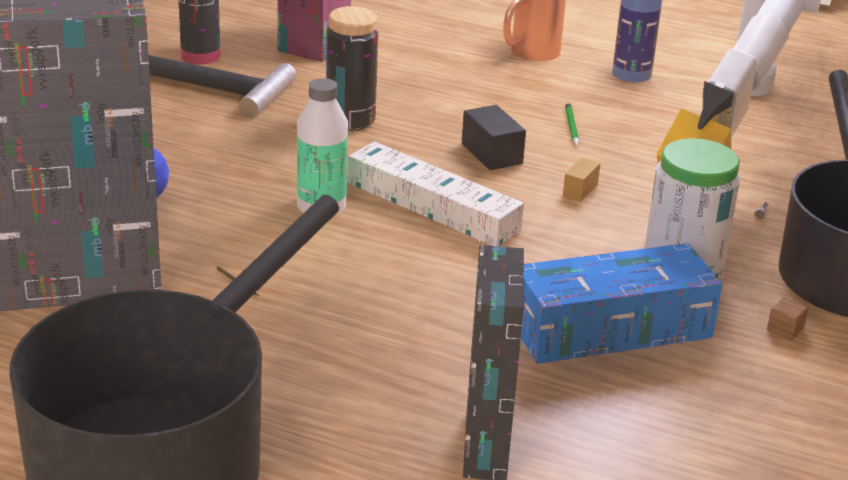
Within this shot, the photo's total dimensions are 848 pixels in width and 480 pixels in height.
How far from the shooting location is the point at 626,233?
1618 millimetres

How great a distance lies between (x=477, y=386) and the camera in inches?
47.58

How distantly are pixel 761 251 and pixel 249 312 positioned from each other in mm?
558

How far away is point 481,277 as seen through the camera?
3.936 ft

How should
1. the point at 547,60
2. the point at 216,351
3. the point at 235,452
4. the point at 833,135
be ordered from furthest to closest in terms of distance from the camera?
1. the point at 547,60
2. the point at 833,135
3. the point at 216,351
4. the point at 235,452

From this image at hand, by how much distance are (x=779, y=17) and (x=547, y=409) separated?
57.5cm

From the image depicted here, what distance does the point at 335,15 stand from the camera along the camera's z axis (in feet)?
5.700

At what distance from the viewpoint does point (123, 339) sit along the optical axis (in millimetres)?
1294

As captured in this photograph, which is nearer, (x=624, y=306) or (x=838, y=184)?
(x=624, y=306)

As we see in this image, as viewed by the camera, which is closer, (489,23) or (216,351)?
(216,351)

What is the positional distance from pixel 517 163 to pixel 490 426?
56.6cm

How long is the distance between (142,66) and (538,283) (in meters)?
0.419

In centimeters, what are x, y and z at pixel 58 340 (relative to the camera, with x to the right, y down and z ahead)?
(-30.9, 8.5, 125.3)

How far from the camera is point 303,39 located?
76.78 inches

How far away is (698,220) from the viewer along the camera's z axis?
1468 millimetres

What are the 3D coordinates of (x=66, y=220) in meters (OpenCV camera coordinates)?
(-0.339, -0.018, 1.402)

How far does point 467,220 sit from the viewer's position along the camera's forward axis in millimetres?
1590
